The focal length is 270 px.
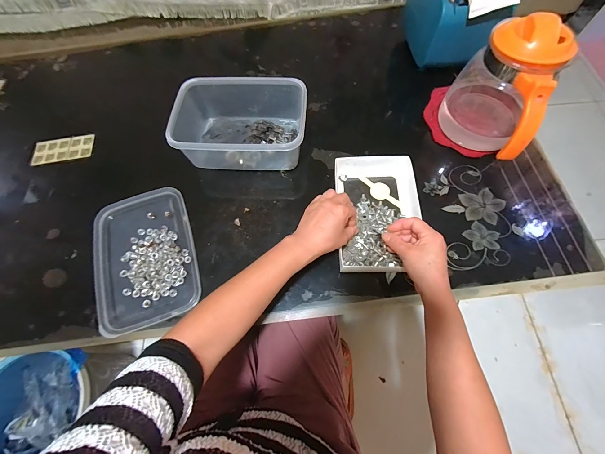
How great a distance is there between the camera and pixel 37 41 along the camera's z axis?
3.353ft

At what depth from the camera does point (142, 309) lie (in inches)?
17.17

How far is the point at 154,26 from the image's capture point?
1049 millimetres

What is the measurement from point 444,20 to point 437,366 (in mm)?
579

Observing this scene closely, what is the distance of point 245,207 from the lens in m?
0.507

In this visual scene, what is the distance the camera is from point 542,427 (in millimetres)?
715

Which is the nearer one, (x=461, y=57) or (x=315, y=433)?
(x=315, y=433)

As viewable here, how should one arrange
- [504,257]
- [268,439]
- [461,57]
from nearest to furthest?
[268,439], [504,257], [461,57]

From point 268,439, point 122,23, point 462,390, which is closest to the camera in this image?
point 462,390

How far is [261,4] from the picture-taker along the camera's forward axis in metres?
1.026

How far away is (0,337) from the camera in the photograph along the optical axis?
42.3 centimetres

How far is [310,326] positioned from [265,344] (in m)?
0.087

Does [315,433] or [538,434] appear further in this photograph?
[538,434]

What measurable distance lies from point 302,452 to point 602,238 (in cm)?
117.8

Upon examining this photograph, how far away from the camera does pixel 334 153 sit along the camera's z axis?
554mm

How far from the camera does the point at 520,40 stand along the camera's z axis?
392mm

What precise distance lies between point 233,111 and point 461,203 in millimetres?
514

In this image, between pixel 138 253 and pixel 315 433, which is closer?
pixel 315 433

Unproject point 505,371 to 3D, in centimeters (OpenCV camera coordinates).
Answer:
(57.2, 40.8, 76.0)

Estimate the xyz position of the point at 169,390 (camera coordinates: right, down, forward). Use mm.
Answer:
(-126, 154, 255)

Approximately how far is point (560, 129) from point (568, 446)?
1.154 meters

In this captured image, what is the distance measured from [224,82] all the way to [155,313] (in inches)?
17.03

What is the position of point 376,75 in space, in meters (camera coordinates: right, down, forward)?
(0.173, -0.353, 0.628)
